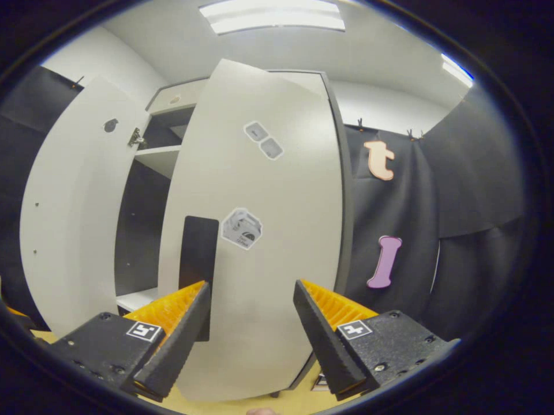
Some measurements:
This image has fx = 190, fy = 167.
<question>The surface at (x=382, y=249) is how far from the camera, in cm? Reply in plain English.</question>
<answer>The surface at (x=382, y=249) appears at a camera distance of 77.1 centimetres.</answer>
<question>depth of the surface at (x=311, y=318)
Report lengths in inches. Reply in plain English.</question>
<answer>The distance from the camera to the surface at (x=311, y=318) is 3.9 inches.</answer>
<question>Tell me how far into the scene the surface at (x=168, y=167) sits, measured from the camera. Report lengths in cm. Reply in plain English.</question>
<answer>The camera sees the surface at (x=168, y=167) at a depth of 46.2 centimetres.</answer>
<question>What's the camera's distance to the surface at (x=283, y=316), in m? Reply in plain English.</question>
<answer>The camera is separated from the surface at (x=283, y=316) by 0.237 metres.</answer>
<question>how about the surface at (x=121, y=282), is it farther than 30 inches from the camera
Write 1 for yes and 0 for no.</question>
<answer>0</answer>
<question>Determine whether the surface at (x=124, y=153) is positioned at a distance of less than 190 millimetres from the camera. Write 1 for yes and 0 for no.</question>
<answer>0</answer>
